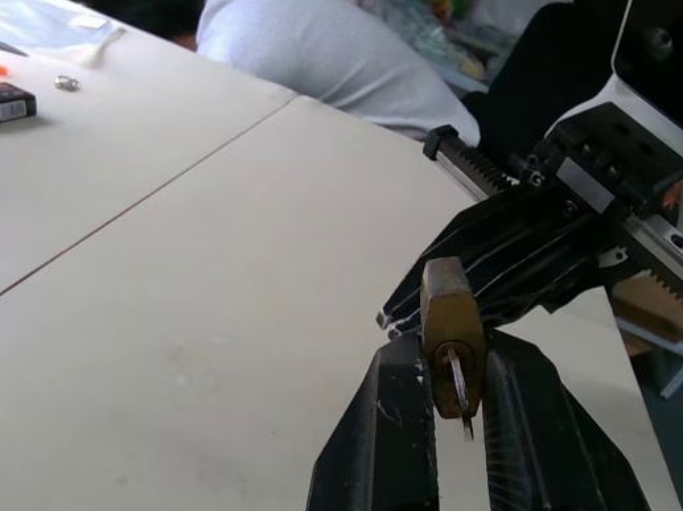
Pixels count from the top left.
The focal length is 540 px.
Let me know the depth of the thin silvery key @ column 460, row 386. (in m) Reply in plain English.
From the lens, the thin silvery key @ column 460, row 386 is about 0.089 m away.

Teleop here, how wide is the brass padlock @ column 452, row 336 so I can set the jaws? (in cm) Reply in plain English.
To grasp the brass padlock @ column 452, row 336, the gripper must open about 1.1 cm.

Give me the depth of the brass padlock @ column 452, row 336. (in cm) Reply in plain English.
From the viewpoint of this photo, the brass padlock @ column 452, row 336 is 9.3 cm away.

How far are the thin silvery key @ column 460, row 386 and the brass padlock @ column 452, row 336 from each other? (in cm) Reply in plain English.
The thin silvery key @ column 460, row 386 and the brass padlock @ column 452, row 336 are 0.9 cm apart.

